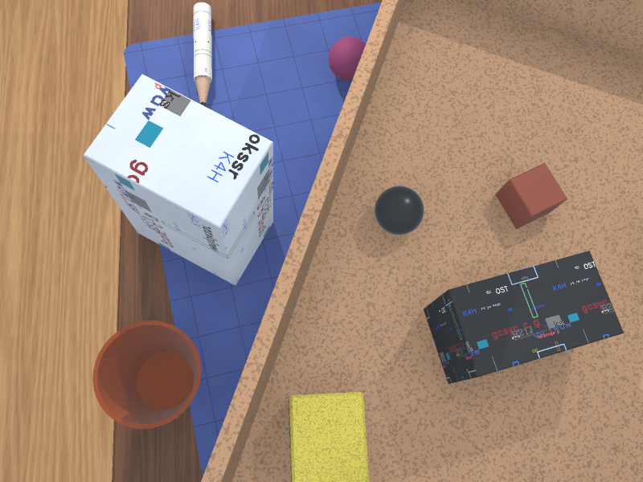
How far are the box located at x=521, y=317 and the marker located at x=202, y=50 from each other? Answer in mm. A rough figure will do. Answer: 368 mm
how far apart the cup located at x=146, y=374 and the spot at x=140, y=381
Answer in mm. A rough figure will do. Answer: 7 mm
What's the 3D distance the spot at x=382, y=10 to the cube located at x=530, y=195? Answer in mm. A rough figure will do. Answer: 213 mm
For this image, determine the depth of the box located at x=521, y=317. Answer in mm. A rough figure will do. Answer: 451 mm
Is the cup located at x=146, y=374 more distant from the camera than 400 mm? Reply YES or NO. Answer: YES
